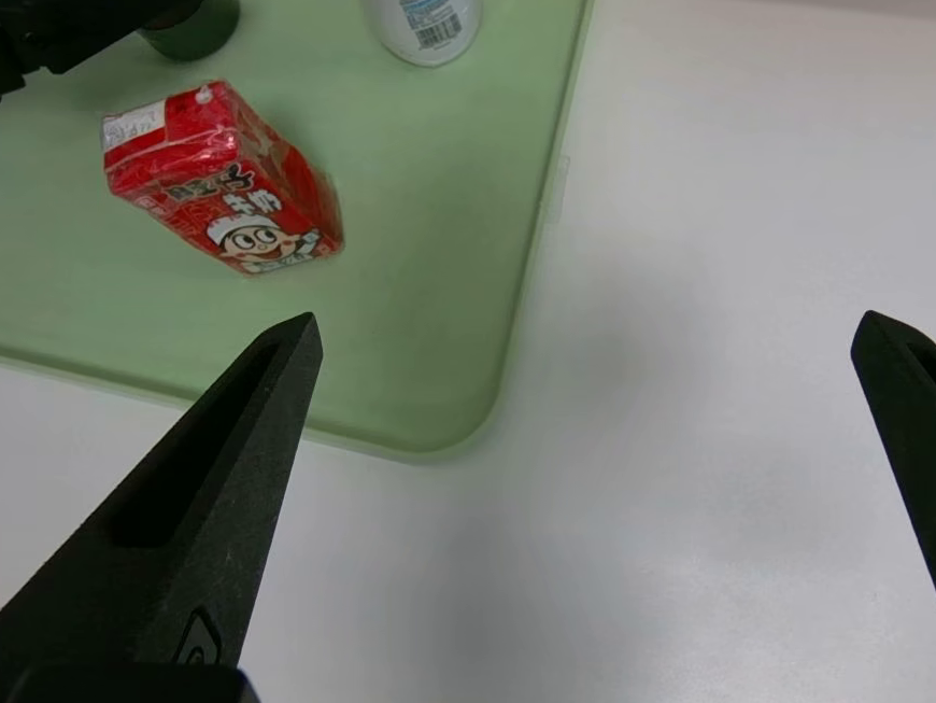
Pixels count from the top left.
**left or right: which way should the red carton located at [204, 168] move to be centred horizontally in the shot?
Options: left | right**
right

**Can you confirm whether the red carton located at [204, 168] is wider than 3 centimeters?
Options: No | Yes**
Yes

